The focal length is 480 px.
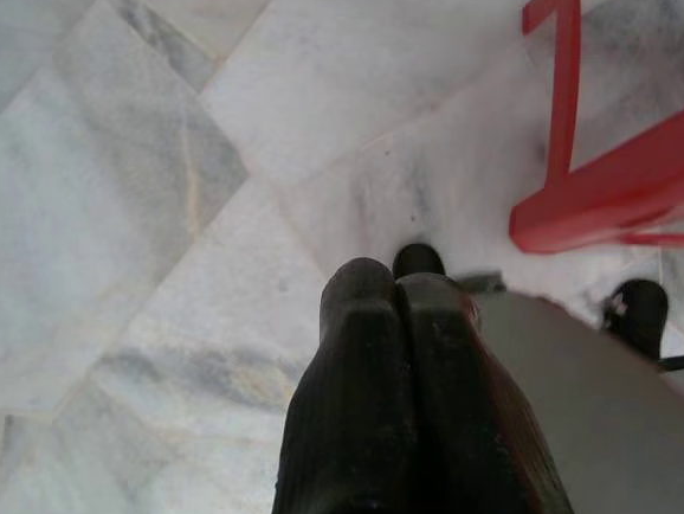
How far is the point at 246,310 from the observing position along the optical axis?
645mm

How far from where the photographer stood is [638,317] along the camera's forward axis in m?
0.568

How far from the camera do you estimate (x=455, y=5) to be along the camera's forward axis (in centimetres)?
62.3

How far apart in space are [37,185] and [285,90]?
0.364m

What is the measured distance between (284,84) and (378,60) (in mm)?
126

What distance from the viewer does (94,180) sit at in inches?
26.14

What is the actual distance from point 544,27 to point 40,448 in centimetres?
87.4

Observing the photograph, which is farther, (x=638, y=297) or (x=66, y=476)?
(x=66, y=476)

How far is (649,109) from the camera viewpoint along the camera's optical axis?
60.4 centimetres

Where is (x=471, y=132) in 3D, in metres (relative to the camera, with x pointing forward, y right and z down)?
(0.622, 0.167, -0.161)

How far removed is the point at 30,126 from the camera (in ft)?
2.206

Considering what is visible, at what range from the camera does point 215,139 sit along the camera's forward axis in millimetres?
649

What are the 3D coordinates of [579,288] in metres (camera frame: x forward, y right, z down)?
(0.611, 0.305, 0.041)

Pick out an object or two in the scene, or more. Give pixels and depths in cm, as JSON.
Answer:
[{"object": "stool", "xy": [568, 120], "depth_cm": 49.0}]

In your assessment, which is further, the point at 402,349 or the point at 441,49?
the point at 441,49

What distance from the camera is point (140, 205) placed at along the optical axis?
658 millimetres

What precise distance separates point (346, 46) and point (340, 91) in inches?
2.34

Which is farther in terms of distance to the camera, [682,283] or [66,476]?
[66,476]
